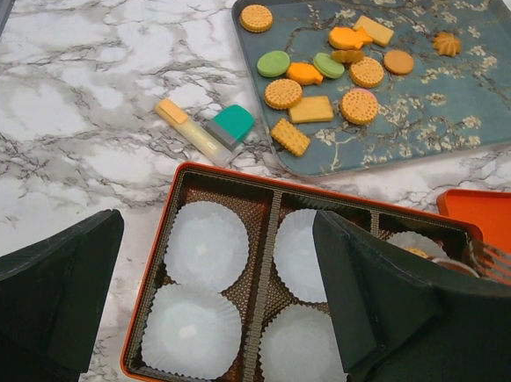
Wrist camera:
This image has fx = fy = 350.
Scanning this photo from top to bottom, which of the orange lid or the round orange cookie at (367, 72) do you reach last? the orange lid
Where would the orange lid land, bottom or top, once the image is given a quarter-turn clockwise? bottom
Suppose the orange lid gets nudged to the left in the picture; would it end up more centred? yes
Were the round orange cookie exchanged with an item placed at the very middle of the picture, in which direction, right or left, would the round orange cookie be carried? left
